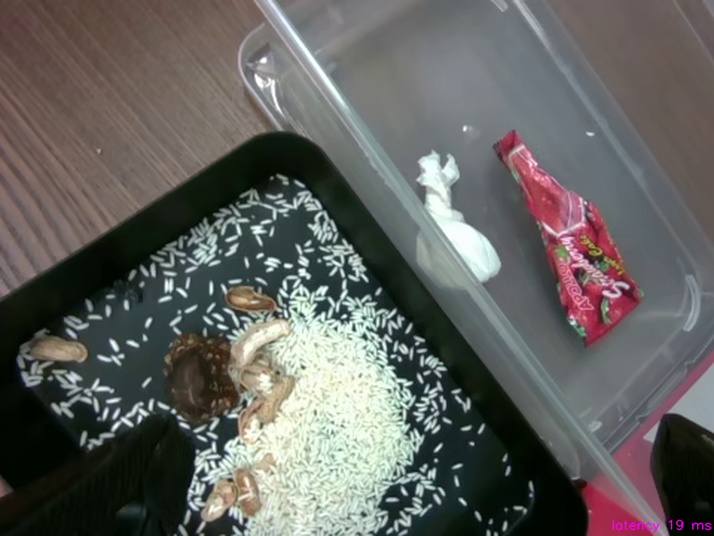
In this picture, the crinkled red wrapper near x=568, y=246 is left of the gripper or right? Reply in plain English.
For alignment with the crinkled red wrapper near x=568, y=246, the direction of travel is right.

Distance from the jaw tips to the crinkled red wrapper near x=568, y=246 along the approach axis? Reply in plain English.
The fingertips would come level with the crinkled red wrapper near x=568, y=246 after a forward move of 19.4 cm.

